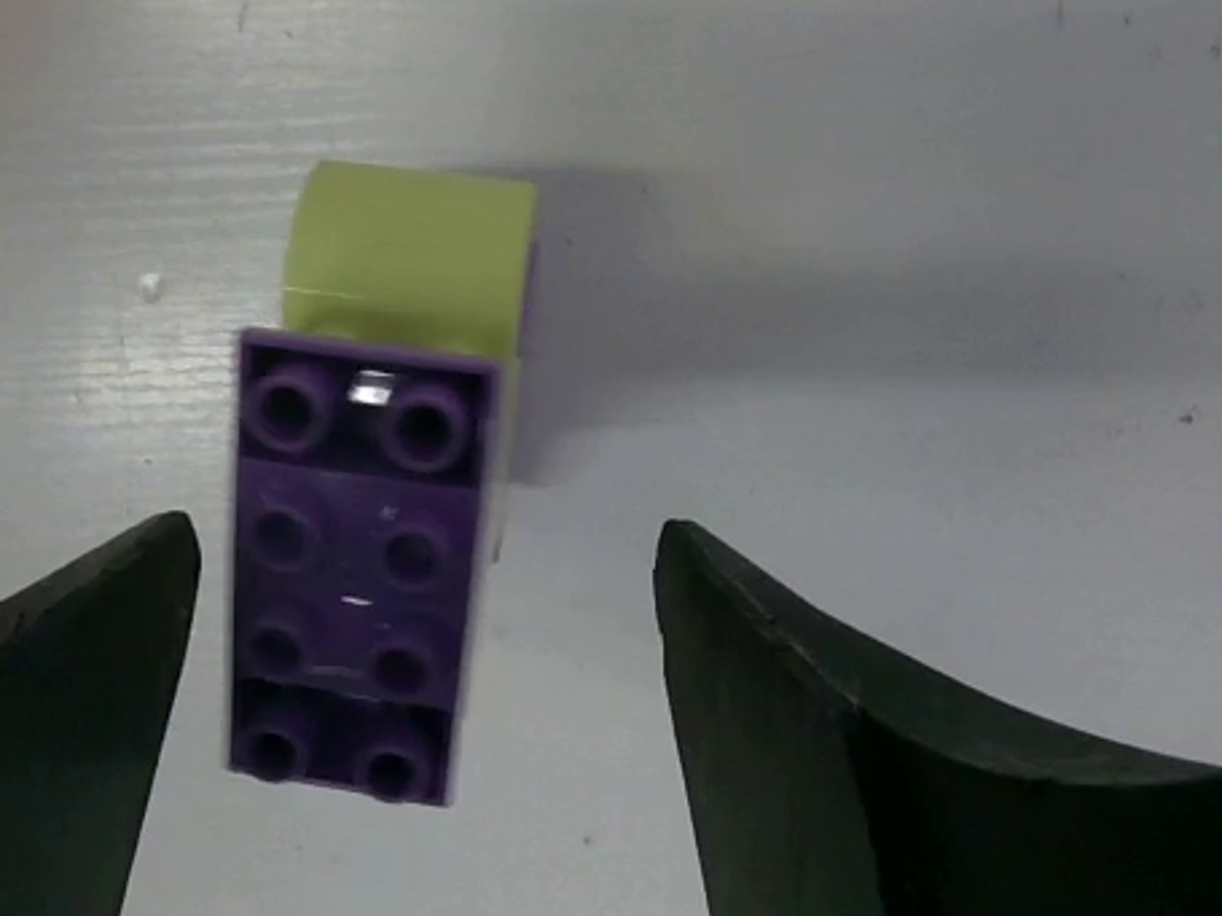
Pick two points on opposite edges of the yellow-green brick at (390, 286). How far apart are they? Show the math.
True size ~ 3.3 cm
Opposite edges: (283, 275), (523, 300)
Apparent size = sqrt((523 - 283)**2 + (300 - 275)**2) = 241 px
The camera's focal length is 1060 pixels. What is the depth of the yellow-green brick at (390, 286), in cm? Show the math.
Distance = focal length * true size / apparent size = 1060 * 3.3 / 241 = 14.5 cm
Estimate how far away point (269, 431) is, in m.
0.128
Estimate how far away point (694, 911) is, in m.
0.260
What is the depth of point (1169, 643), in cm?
22.3
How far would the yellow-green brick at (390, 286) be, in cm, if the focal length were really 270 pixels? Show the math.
Distance = focal length * true size / apparent size = 270 * 3.3 / 241 = 3.7 cm
